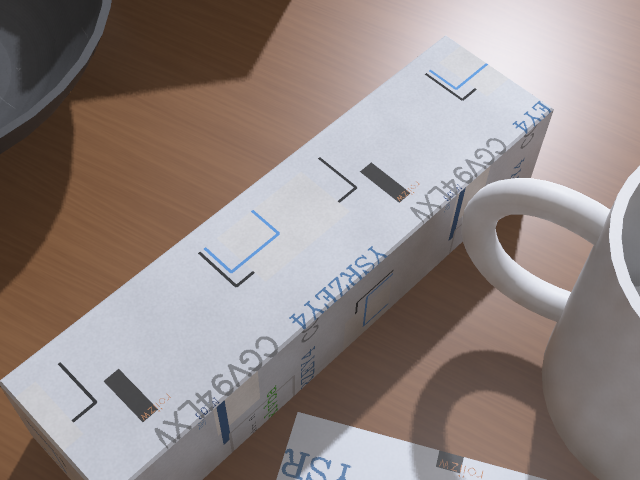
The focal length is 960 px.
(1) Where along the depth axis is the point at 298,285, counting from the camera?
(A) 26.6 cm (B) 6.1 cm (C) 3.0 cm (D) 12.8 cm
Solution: A
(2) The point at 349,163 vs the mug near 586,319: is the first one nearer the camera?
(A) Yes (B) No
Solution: B
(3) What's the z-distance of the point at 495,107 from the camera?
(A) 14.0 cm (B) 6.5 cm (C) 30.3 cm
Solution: C
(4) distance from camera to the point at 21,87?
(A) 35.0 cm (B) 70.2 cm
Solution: A
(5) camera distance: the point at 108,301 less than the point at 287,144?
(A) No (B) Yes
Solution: B
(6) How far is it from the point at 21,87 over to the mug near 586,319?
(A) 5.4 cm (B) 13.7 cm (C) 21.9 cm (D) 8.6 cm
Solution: C
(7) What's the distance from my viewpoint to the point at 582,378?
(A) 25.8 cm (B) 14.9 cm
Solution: A
